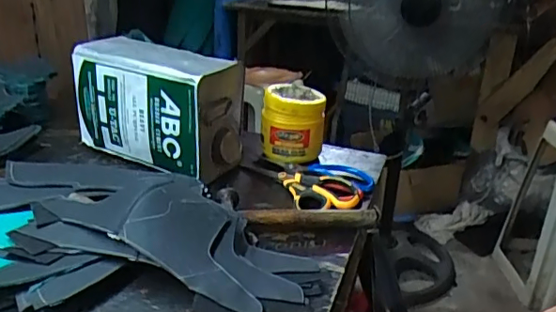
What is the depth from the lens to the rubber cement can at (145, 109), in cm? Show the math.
Edge pixels: (74, 89), (239, 125)
Real size across the view ≈ 24.7 cm
Size in the image = √((239 − 74)² + (125 − 89)²) = 169 px
Focal length ≈ 530 px
Depth = focal length × real size ÷ size in the image = 530 × 24.7 ÷ 169 = 77.5 cm
